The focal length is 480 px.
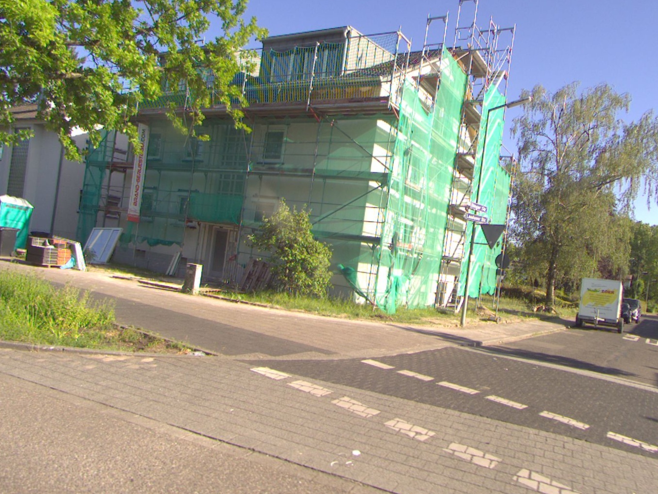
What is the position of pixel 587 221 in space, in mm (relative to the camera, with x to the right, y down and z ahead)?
(17208, -1688, 30505)

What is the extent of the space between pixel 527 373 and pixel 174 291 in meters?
9.82

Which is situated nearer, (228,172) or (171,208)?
(228,172)

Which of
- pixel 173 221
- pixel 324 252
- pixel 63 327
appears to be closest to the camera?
pixel 63 327

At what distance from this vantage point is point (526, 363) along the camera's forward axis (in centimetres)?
883

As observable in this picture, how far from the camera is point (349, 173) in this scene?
15901 millimetres

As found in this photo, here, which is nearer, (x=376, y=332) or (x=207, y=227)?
(x=376, y=332)

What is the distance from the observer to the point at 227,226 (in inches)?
776

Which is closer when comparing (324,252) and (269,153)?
(324,252)

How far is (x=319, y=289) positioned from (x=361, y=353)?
7.00 m

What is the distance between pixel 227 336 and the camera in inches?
319

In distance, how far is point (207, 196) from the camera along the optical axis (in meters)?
19.7

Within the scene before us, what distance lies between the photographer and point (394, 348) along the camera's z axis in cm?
868

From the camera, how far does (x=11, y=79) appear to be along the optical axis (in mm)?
8899

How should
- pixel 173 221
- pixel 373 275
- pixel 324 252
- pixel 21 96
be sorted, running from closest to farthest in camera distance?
1. pixel 21 96
2. pixel 324 252
3. pixel 373 275
4. pixel 173 221

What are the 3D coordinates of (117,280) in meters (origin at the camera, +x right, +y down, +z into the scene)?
(-6.38, 1.01, 15.40)

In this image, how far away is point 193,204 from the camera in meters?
20.1

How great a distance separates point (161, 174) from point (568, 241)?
25.4 meters

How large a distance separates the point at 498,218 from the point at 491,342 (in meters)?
13.6

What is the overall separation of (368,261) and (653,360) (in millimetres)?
9504

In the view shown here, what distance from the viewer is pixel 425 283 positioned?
17746 millimetres

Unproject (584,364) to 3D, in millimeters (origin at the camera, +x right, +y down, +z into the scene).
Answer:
(5844, 2585, 10329)

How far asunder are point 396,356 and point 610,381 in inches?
156
